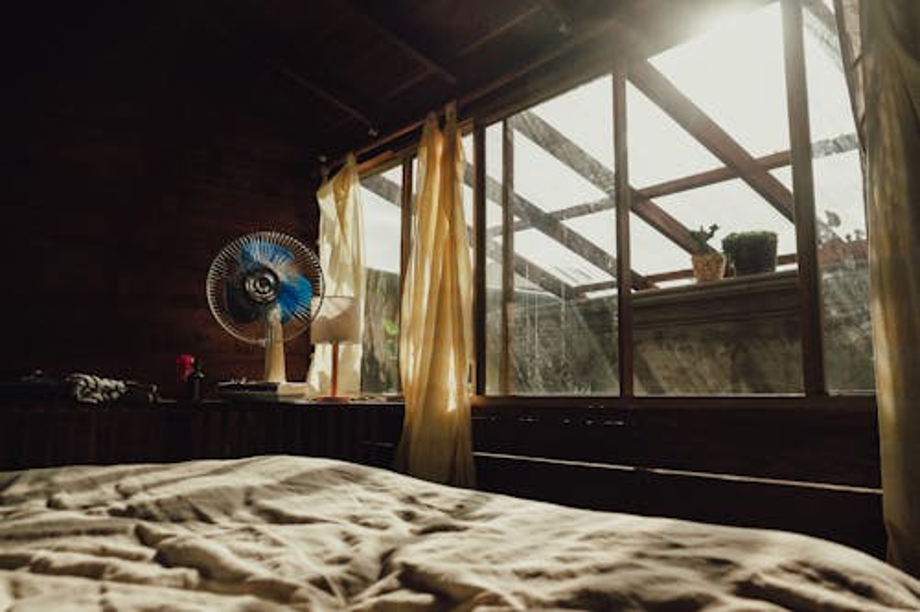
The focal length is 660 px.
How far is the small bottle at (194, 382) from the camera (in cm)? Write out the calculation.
Endpoints: (197, 358), (193, 402)
Physical span: about 23.5 cm
Apparent span = sqrt((197 - 193)^2 + (402 - 358)^2) = 44 px
Depth = focal length * physical span / apparent span = 660 * 23.5 / 44 = 352.5 cm
